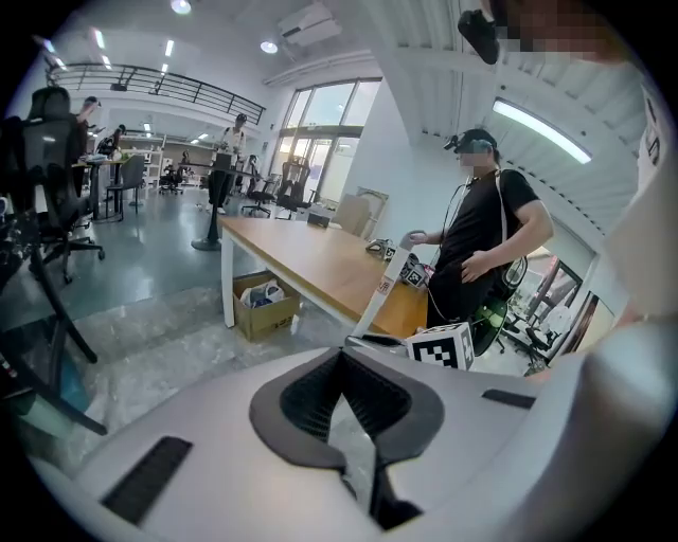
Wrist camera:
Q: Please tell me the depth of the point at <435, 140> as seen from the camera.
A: About 226.8 cm.
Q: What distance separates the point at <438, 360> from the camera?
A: Close to 16.3 cm.
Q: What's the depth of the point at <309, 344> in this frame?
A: It's 114.9 cm away.
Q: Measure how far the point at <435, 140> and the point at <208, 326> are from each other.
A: My estimate is 422.2 cm.
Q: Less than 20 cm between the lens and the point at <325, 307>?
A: Nope.
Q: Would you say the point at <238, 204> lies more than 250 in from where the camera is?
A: Nope.
